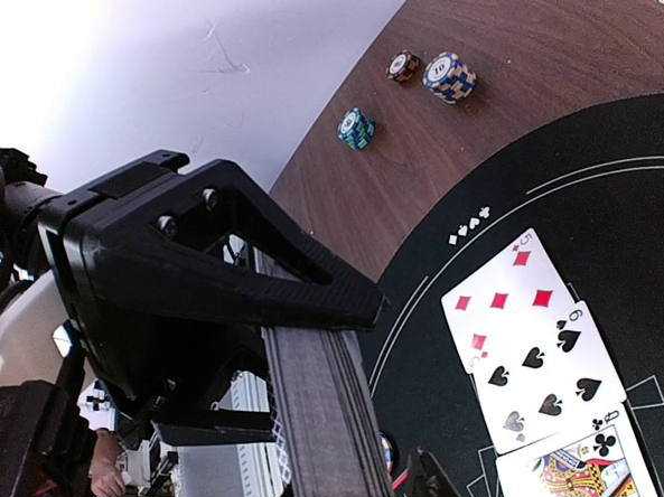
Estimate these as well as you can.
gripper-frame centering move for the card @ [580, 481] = right by 0.112 m, down by 0.080 m
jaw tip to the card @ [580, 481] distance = 0.142 m
